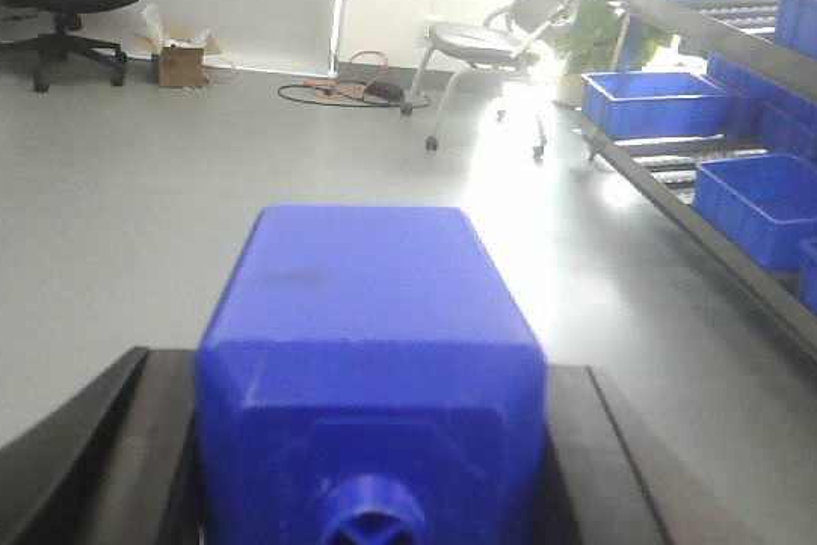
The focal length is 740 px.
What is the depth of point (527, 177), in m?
2.913
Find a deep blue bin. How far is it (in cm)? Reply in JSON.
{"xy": [372, 363], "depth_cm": 8.8}
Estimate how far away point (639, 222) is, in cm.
265.0
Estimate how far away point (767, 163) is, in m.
2.232
